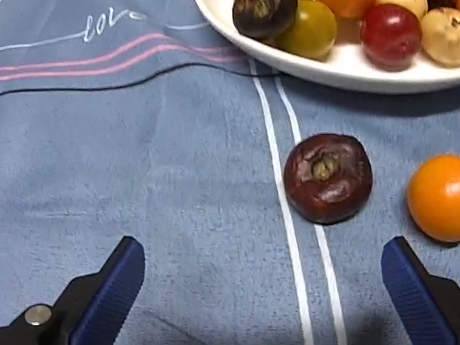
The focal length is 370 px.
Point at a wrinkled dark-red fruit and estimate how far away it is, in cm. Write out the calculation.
Location: (327, 174)
Opposite edges: (317, 135), (338, 221)
Size in pixels = √((338 − 317)² + (221 − 135)²) = 89 px
True size ≈ 4.1 cm
Distance = focal length × true size ÷ size in pixels = 370 × 4.1 ÷ 89 = 17.0 cm
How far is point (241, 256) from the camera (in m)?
0.160
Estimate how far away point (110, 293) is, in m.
0.086
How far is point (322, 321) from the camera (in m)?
0.139
